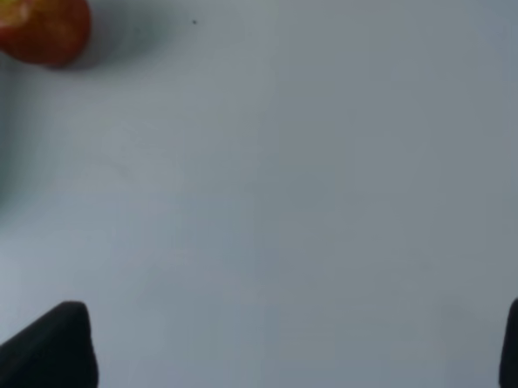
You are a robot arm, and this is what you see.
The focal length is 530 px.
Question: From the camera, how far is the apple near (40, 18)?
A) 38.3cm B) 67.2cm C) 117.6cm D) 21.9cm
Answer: A

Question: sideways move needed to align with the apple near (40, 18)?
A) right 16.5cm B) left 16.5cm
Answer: B

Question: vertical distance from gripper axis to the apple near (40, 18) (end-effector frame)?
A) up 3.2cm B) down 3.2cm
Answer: A

